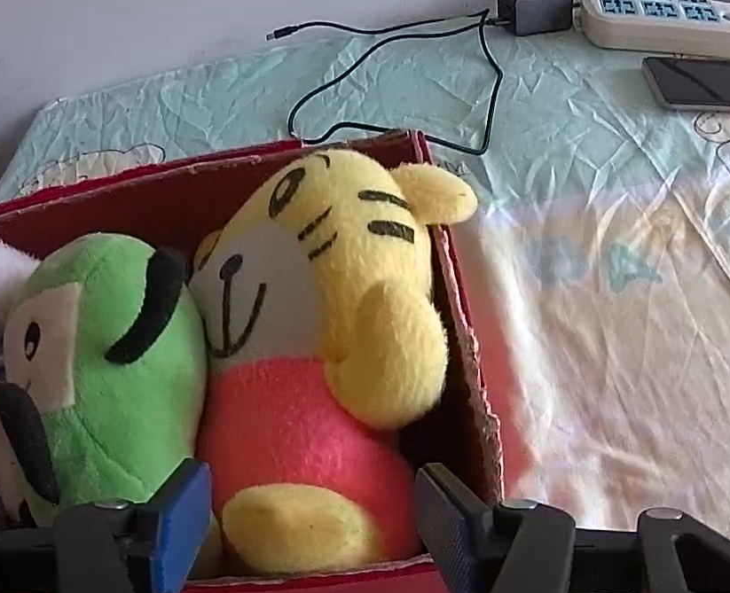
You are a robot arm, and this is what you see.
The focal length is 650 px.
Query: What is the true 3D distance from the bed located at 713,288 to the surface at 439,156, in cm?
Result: 22.0 cm
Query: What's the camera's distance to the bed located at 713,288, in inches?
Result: 14.6 in
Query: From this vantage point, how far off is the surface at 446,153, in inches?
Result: 19.2 in
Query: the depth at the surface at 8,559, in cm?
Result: 7.9 cm
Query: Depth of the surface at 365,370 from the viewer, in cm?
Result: 20.0 cm
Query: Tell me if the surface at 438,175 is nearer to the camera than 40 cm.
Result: yes
